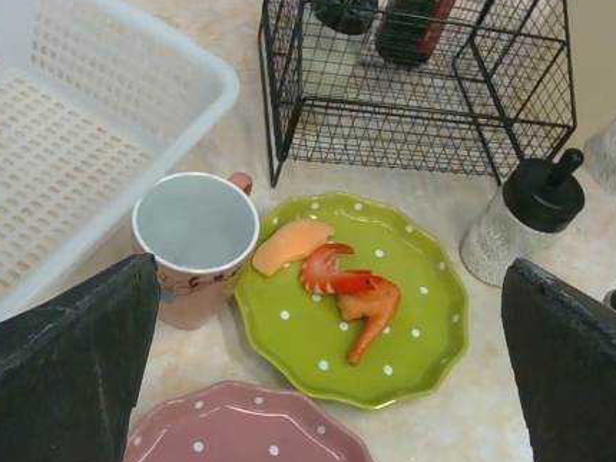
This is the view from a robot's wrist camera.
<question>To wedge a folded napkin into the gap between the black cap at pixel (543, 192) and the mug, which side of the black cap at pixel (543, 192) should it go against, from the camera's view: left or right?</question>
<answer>left</answer>
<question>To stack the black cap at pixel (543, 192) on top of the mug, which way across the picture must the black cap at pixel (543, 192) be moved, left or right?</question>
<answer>left</answer>
